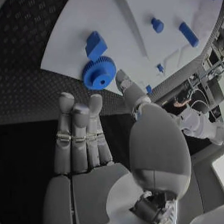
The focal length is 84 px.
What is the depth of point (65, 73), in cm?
11.3
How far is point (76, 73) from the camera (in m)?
0.125
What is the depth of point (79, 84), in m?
0.156
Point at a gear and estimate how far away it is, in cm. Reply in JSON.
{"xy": [98, 74], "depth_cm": 12.2}
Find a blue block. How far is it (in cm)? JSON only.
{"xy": [95, 44], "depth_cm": 7.3}
